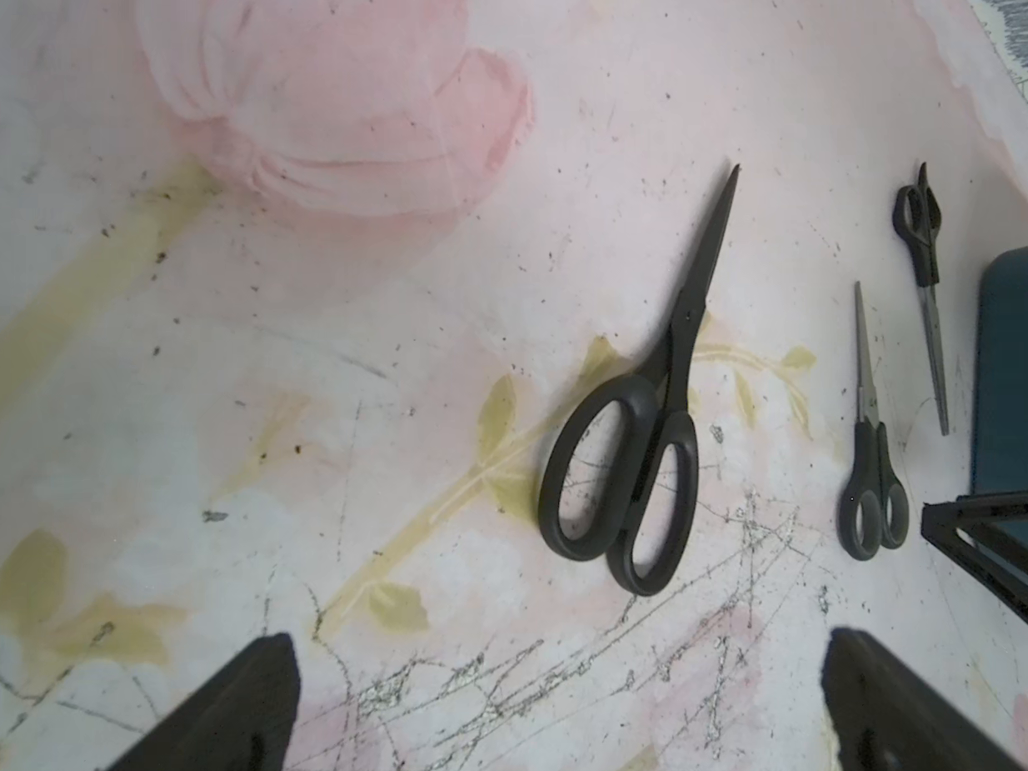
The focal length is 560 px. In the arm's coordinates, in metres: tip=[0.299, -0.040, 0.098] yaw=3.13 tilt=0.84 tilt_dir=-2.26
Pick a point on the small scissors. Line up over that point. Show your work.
Small scissors: at (873, 505)
Spot straight below the gripper: (400, 574)
Error right in the image ≈ 0.258 m
Error up in the image ≈ 0.001 m
Image right, in the arm's axes = (cos(yaw), sin(yaw)) = (cos(3.13), sin(3.13)) = (-1.000, 0.012)
Image up, in the arm's axes = (-sin(yaw), cos(yaw)) = (-0.012, -1.000)
Move = error right × image right + error up × image up = 0.258 × (-1.000, 0.012) + 0.001 × (-0.012, -1.000) = (-0.258, 0.002) m
Target = tip + move = (0.299, -0.040) + (-0.258, 0.002) = (0.041, -0.038) m
Length of the move = √((-0.258)² + 0.002²) = 0.258 m
Lined up already (within 0.02 m)? 0.258 ≥ 0.02, so no
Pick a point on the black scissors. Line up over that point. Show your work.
Black scissors: at (651, 391)
Spot straight below the gripper: (400, 574)
Error right in the image ≈ 0.088 m
Error up in the image ≈ 0.052 m
Image right, in the arm's axes = (cos(yaw), sin(yaw)) = (cos(3.13), sin(3.13)) = (-1.000, 0.012)
Image up, in the arm's axes = (-sin(yaw), cos(yaw)) = (-0.012, -1.000)
Move = error right × image right + error up × image up = 0.088 × (-1.000, 0.012) + 0.052 × (-0.012, -1.000) = (-0.089, -0.051) m
Target = tip + move = (0.299, -0.040) + (-0.089, -0.051) = (0.210, -0.091) m
Length of the move = √((-0.089)² + (-0.051)²) = 0.103 m
Lined up already (within 0.02 m)? 0.103 ≥ 0.02, so no
